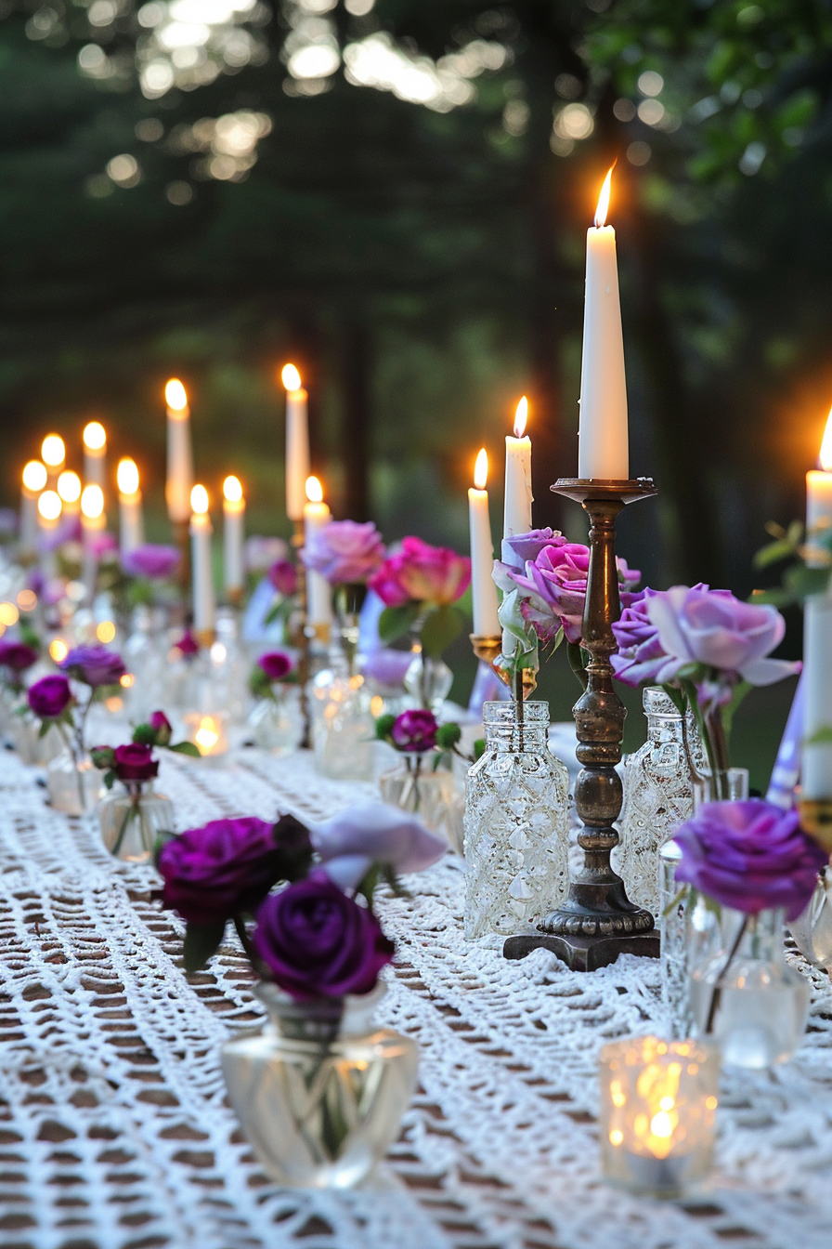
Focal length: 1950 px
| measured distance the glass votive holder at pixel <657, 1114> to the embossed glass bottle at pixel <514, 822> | 30.0 centimetres |
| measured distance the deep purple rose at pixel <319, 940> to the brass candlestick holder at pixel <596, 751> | 29.9 centimetres |
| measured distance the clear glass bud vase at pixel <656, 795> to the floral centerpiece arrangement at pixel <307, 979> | 36.1 centimetres |
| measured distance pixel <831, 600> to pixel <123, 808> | 63.5 centimetres |
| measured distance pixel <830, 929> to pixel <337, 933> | 34.0 centimetres |
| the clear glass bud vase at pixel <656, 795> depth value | 109.2 centimetres |
